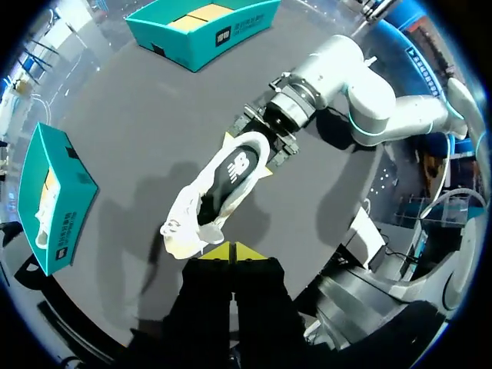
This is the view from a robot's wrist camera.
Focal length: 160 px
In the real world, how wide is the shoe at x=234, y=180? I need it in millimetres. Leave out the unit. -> 89
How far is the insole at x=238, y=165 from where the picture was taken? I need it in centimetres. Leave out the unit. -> 31.7
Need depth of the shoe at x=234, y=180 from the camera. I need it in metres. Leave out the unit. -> 0.317
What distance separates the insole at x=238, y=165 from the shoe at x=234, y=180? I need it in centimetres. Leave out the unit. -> 2.9
